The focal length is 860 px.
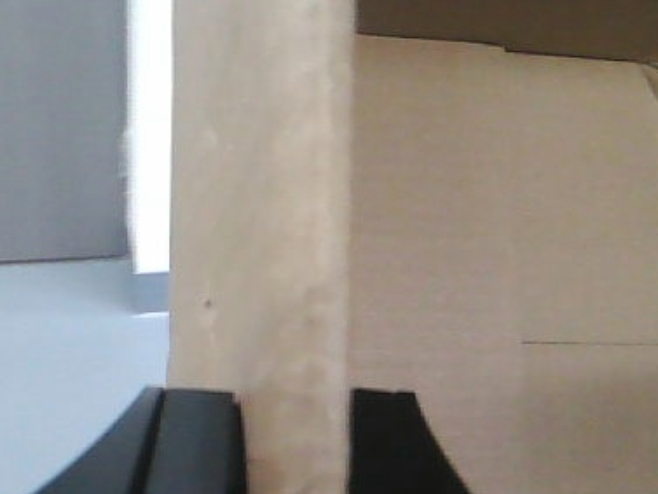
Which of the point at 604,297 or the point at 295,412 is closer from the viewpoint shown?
the point at 295,412

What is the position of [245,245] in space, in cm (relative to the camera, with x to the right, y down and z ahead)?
(-1.0, 0.0, 10.7)

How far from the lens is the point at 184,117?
0.598 ft

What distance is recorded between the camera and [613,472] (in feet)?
1.146

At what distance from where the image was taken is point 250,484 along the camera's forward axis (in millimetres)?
91

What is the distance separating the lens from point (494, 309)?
14.48 inches

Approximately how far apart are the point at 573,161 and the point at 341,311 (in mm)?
302

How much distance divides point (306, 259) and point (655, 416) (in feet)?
1.006

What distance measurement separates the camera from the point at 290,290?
9.0 cm

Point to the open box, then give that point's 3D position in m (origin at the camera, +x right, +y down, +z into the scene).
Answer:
[559, 311], at (0.095, 0.027, 0.367)

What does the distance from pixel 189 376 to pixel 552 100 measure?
267 mm

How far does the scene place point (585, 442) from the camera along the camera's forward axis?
0.351 metres

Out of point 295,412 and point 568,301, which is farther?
point 568,301

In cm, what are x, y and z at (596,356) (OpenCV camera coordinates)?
(10.9, 4.5, 36.5)

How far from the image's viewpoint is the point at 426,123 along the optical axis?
35.3 cm

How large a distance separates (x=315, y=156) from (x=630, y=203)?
0.313m

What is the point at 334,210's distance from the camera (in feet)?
0.285

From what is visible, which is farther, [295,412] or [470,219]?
[470,219]
